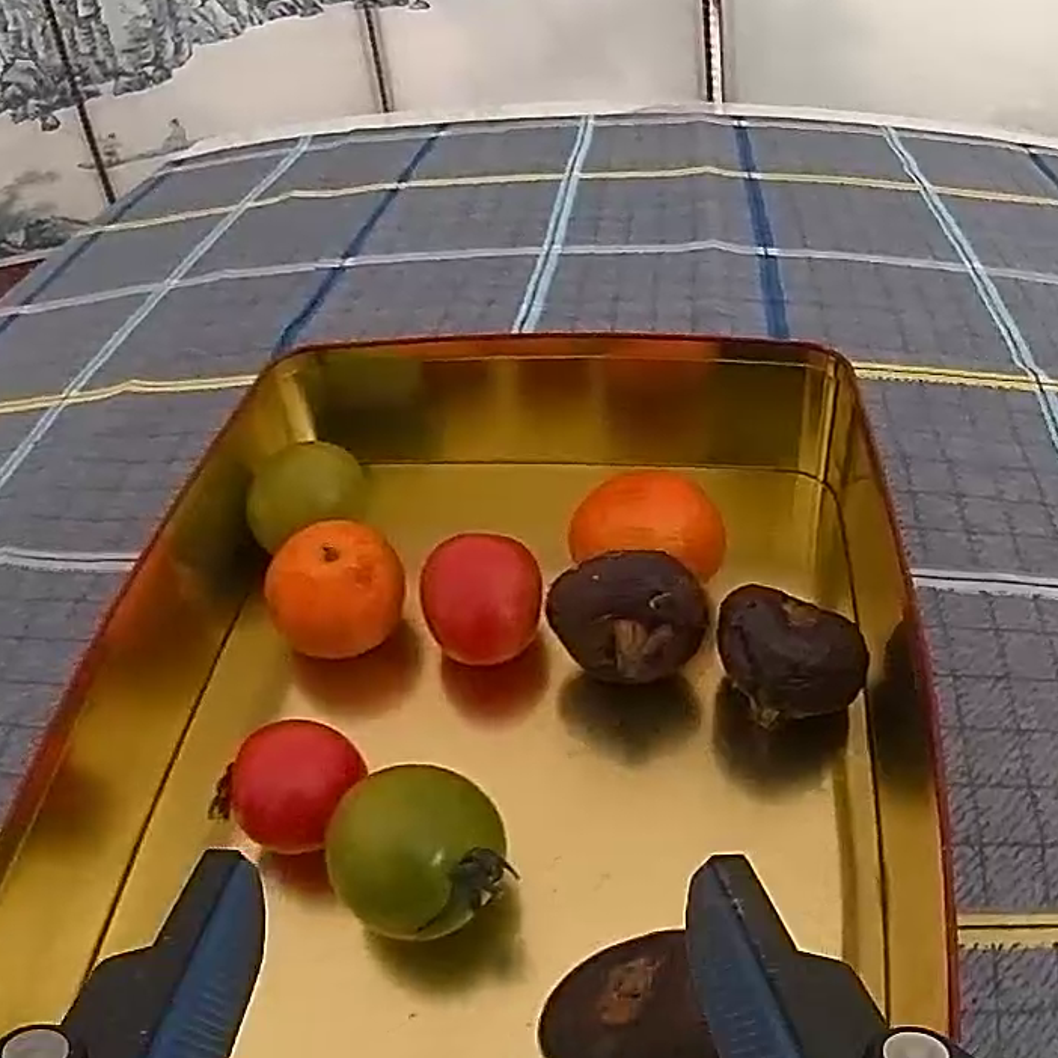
Prompt: Would a 2 inches slot accommodate the dark brown fruit at [629, 618] widthwise? Write 1 for yes and 0 for no.
Response: 1

Prompt: Can I get the width of the red tomato at [478, 591]?
Response: Probably around 1.2 inches.

Prompt: How far would I have to move to get from the dark brown fruit at [629, 618] to the red tomato at [478, 591] in a straight line?
Response: It comes to 1.5 inches.

Prompt: Compute the depth of the red tomato at [478, 591] in camera coordinates.
Response: 9.0 inches or so.

